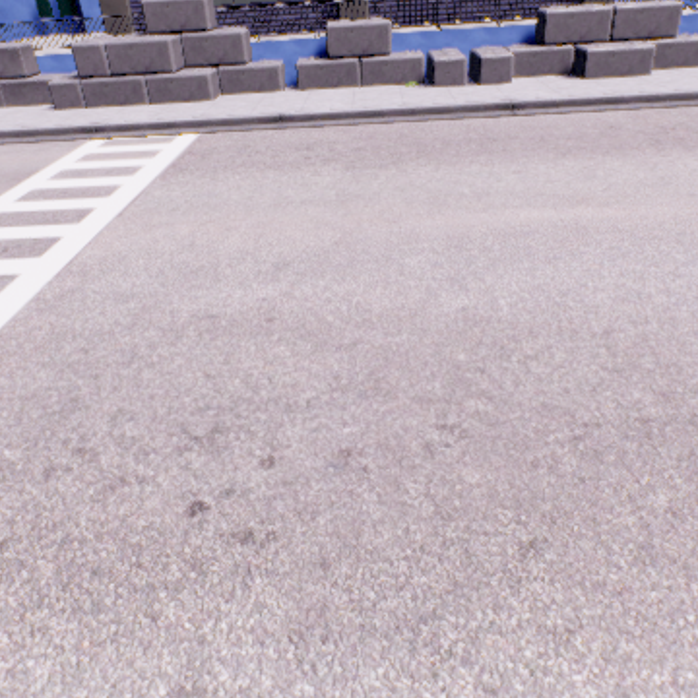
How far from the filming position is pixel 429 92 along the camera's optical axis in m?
17.6

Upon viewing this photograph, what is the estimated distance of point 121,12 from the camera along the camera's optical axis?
20.3 metres

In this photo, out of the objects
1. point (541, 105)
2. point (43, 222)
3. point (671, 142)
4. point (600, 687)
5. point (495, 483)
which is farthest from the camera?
point (541, 105)

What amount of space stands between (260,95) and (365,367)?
15.2m

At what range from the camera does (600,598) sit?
3892mm

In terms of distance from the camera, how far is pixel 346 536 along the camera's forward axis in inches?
173

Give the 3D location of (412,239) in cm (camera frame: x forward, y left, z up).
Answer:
(893, -91, 161)

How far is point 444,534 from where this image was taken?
4.37 m

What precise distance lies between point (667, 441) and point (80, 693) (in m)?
4.48

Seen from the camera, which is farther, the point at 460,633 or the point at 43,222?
the point at 43,222

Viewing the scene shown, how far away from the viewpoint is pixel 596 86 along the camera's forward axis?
16.9 metres

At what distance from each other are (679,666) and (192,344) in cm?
511

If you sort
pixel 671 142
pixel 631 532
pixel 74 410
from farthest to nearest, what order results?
pixel 671 142 > pixel 74 410 > pixel 631 532

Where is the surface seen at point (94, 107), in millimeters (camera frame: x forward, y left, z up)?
(18640, 7844, 7452)

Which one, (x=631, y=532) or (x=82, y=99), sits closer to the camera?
(x=631, y=532)

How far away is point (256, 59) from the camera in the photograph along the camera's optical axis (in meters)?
19.6

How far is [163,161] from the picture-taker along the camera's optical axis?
13.6 meters

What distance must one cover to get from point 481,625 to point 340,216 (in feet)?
23.9

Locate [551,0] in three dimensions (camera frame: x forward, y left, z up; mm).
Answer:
(18711, -6246, 10781)

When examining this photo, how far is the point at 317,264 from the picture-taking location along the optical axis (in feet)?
27.4

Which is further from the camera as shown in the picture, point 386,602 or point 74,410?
point 74,410

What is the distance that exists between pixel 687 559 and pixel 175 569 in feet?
11.0

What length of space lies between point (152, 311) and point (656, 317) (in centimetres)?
574
